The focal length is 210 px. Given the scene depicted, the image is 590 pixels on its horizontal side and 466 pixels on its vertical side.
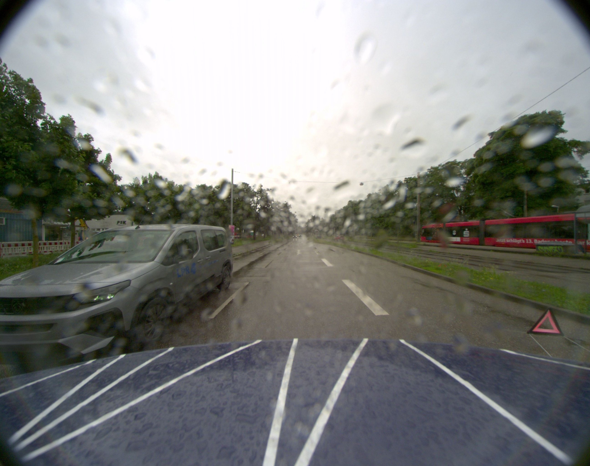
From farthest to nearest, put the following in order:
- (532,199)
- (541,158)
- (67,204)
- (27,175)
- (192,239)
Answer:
(532,199), (541,158), (67,204), (27,175), (192,239)

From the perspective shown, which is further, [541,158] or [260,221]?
[260,221]

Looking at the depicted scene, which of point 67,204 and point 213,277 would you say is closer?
point 213,277

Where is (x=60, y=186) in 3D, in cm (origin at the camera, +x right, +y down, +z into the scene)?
(-839, -175, 739)

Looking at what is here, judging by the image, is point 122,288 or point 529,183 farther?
point 529,183

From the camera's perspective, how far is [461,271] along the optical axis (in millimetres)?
7693

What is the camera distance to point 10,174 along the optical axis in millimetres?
6963

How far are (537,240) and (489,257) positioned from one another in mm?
9994

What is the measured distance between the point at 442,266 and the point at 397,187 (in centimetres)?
7099

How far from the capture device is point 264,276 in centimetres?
829

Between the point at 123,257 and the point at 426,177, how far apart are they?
201 feet

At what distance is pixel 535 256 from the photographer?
1425cm

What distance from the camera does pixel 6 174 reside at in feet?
19.7

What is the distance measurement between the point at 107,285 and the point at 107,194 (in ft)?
60.4

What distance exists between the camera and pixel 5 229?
2282 cm

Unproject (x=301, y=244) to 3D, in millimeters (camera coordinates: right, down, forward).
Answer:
(826, 1403, 32830)

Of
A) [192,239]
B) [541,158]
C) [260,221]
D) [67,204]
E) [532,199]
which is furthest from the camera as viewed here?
[260,221]

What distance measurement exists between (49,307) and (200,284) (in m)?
2.19

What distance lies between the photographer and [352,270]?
9.28 metres

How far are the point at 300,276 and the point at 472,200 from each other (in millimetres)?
49620

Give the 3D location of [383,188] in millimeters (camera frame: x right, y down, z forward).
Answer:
(30958, -16470, 73351)

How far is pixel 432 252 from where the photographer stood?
797 inches

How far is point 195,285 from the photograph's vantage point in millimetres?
4119
